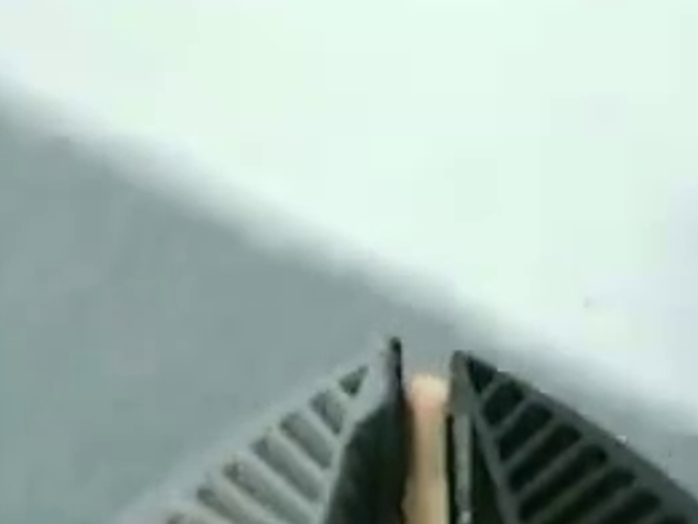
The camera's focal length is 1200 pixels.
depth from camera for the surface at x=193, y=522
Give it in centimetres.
Roughly 9.9 cm.
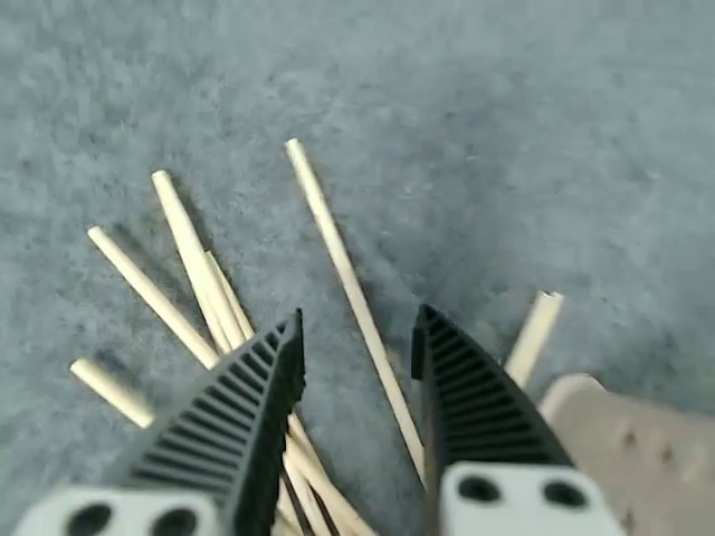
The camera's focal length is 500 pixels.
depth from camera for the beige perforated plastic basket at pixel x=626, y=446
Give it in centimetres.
Roughly 19.7 cm.
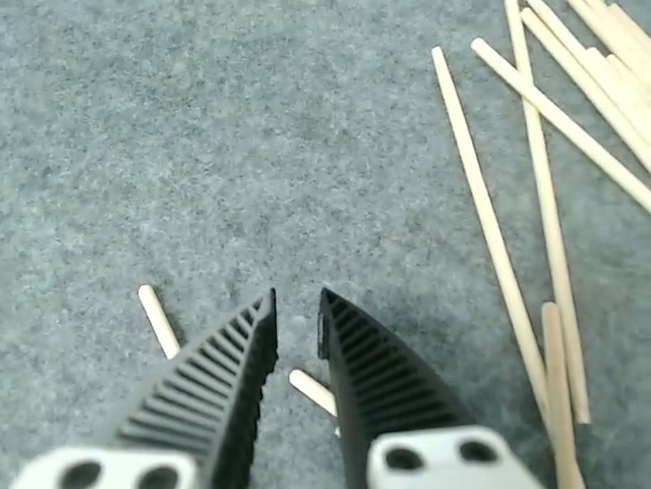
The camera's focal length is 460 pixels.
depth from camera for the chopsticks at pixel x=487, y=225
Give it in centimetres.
Roughly 17.8 cm.
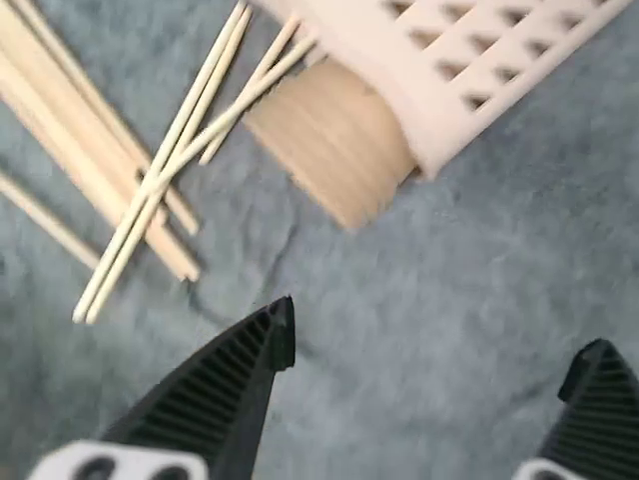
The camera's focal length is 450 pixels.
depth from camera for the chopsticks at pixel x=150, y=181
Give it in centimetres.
Roughly 24.5 cm.
